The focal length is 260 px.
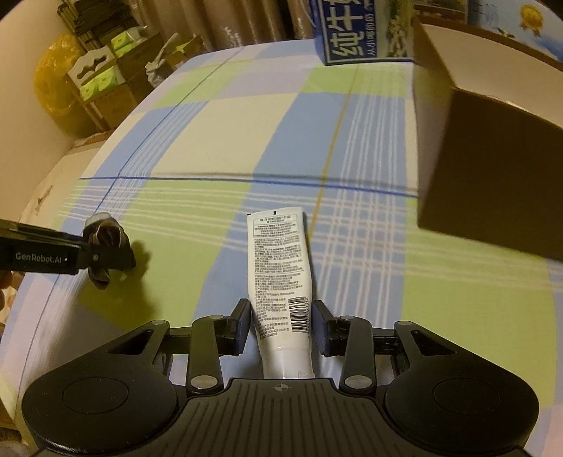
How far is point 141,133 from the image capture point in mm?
365

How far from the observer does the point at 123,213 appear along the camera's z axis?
0.887 ft

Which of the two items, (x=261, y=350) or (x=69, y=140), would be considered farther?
(x=69, y=140)

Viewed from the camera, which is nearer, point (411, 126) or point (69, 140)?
point (411, 126)

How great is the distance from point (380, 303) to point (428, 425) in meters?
0.13

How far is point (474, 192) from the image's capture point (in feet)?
0.44

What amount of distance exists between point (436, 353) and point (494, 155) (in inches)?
4.52

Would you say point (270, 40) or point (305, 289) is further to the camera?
point (270, 40)

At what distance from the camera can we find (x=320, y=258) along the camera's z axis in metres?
0.19

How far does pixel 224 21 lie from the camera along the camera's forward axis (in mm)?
1102

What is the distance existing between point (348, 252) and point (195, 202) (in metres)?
0.15

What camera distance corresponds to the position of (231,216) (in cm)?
23.2

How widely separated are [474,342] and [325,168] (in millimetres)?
195

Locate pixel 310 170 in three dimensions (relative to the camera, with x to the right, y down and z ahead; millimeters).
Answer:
(27, -68, 241)

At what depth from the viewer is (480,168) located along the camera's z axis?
11.8 centimetres

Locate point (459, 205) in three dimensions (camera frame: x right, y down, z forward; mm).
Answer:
(121, -25, 150)

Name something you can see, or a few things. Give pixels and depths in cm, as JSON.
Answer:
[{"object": "blue milk carton", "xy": [362, 31], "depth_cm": 30.2}, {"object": "white tube", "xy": [279, 266], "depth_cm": 16.0}]

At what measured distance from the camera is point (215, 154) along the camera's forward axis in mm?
284
